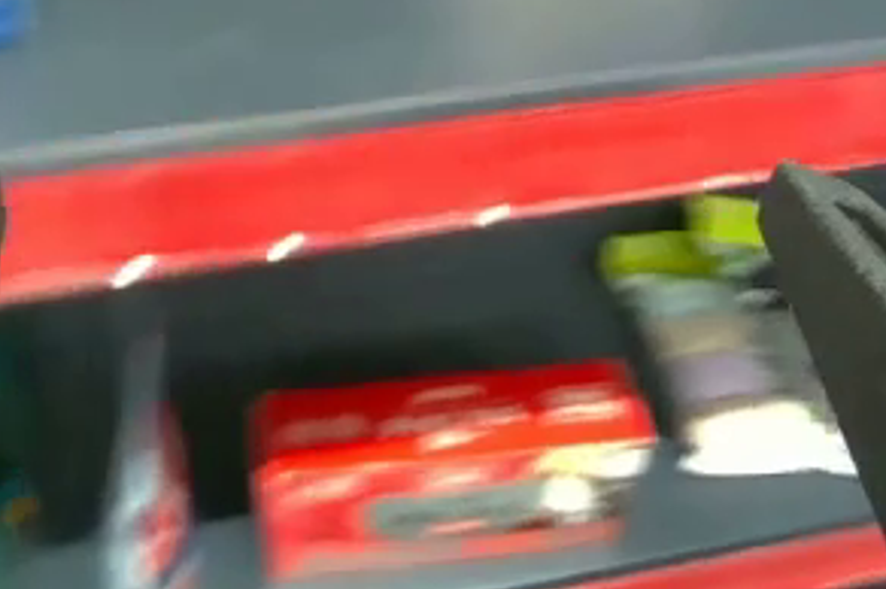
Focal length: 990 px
Judging from the image, the red box is about 25.2 cm long.
